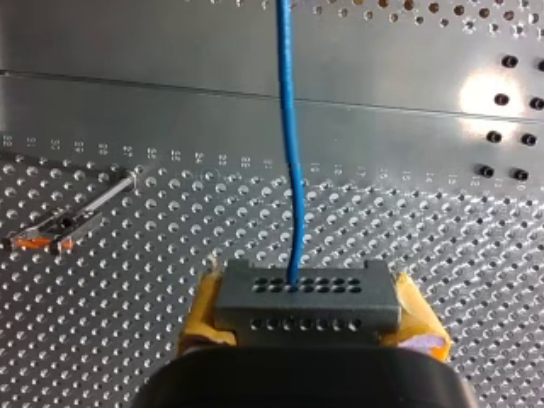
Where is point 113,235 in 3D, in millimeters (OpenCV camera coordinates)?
(-141, 28, 465)

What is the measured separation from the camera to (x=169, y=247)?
46.6 centimetres

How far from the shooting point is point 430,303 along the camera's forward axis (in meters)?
0.471

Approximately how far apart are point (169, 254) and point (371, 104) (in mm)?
221

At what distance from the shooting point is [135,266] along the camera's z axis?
0.472 metres

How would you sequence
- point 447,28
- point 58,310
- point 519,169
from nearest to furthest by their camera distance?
point 447,28 < point 519,169 < point 58,310

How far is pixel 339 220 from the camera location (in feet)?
1.483

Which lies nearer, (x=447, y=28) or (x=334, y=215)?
(x=447, y=28)

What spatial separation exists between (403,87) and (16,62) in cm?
31.3

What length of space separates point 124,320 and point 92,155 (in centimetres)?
15.7

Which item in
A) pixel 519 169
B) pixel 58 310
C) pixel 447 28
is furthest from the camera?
pixel 58 310

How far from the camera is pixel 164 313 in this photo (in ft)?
1.588

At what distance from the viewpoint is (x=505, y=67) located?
0.410 metres

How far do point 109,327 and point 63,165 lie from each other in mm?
156

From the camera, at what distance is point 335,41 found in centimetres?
41.1

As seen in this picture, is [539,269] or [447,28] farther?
[539,269]

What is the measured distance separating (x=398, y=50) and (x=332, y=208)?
141 mm

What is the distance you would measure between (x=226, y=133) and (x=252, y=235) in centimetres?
9.3

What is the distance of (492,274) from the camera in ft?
1.510

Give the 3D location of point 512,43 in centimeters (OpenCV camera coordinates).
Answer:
(19.2, -12.8, 40.5)

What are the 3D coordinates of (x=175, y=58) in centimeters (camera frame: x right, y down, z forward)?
(-7.7, -11.7, 42.0)

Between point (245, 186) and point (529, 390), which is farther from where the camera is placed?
point (529, 390)

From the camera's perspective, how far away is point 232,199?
45.4 cm
